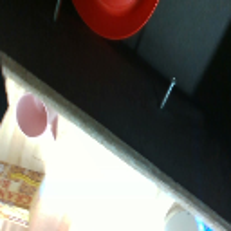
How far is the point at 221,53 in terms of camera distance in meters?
0.301

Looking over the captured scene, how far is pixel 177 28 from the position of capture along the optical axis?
0.297 meters

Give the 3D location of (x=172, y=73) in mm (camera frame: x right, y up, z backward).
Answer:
(79, 44, -312)

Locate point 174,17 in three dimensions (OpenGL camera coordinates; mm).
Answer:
(76, 96, -295)

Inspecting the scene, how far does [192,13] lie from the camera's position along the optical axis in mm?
292

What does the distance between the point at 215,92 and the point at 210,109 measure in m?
0.018

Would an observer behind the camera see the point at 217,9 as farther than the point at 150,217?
No

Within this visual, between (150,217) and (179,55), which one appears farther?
(150,217)

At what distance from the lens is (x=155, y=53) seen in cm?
30.7

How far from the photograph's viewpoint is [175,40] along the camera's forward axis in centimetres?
30.1

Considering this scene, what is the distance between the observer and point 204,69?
308 mm

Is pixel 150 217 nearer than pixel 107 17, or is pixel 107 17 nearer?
pixel 107 17

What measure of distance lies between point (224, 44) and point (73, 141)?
262 millimetres

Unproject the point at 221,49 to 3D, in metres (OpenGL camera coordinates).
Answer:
(0.140, 0.065, -0.300)

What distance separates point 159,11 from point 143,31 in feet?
0.091

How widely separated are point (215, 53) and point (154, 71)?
0.270 ft

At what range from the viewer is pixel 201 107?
319 millimetres

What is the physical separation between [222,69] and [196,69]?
3.6 cm

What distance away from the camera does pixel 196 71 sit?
1.016ft

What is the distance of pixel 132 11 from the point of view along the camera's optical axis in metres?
0.284

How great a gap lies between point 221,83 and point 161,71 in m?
0.082
